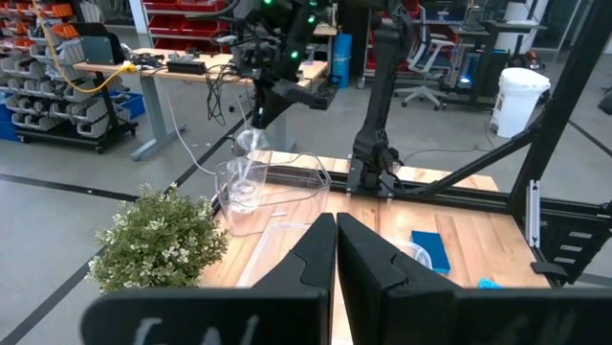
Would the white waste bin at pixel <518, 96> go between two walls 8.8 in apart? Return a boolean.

False

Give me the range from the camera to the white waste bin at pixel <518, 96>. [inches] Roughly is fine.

The camera is 114 in from the white waste bin at pixel <518, 96>.

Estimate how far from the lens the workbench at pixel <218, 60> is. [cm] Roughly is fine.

Roughly 233 cm from the viewpoint.

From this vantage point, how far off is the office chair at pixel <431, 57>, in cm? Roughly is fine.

That's 356 cm.

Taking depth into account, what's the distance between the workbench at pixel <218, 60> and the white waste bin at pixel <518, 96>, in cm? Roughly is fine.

273 cm or so.

